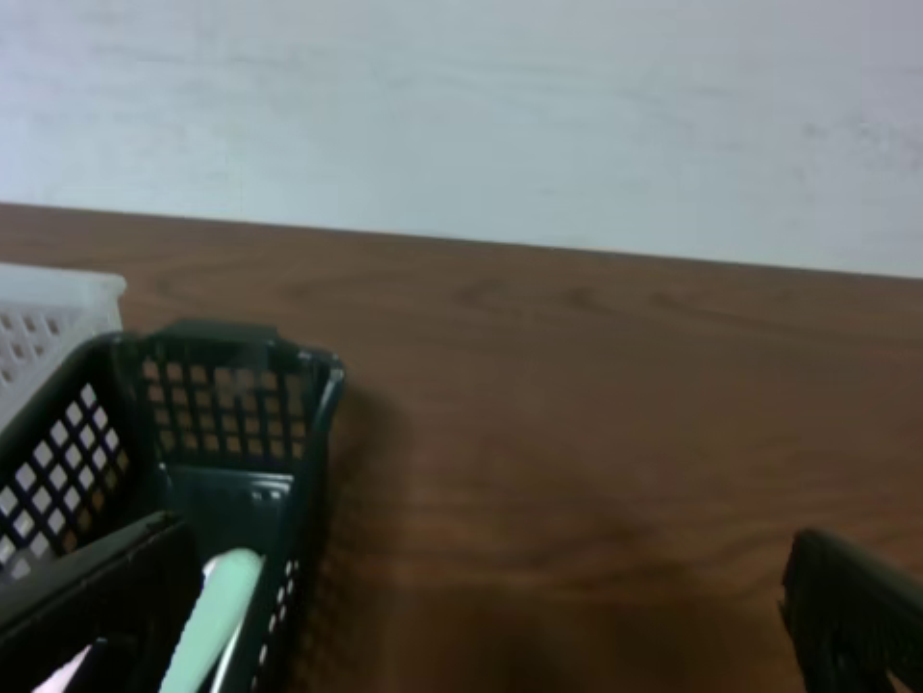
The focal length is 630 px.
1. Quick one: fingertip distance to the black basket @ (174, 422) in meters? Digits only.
0.289
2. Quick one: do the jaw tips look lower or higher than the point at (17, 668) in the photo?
higher
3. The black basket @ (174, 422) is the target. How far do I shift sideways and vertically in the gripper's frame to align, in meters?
left: 0.168, then down: 0.104
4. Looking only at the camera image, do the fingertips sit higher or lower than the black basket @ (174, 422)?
lower
